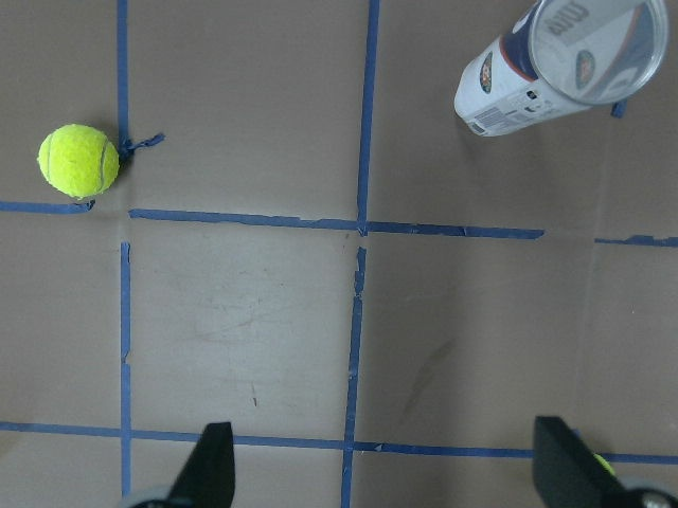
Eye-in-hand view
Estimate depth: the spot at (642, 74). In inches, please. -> 11.0 inches from the camera.
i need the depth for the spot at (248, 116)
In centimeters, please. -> I'd say 48.2 centimeters.
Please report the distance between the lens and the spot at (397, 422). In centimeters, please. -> Roughly 53.0 centimeters.
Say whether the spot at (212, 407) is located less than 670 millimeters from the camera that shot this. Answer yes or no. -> yes
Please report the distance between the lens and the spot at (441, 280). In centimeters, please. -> Somewhere near 50.6 centimeters.
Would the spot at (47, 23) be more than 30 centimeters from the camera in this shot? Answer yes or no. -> yes
